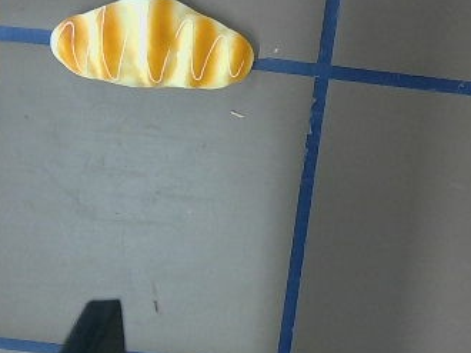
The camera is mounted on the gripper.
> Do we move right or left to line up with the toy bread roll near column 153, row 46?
Left
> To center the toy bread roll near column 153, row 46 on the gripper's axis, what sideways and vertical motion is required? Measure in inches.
Left by 3.9 in and up by 1.9 in
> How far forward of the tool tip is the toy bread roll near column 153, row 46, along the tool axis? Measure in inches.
11.6 in
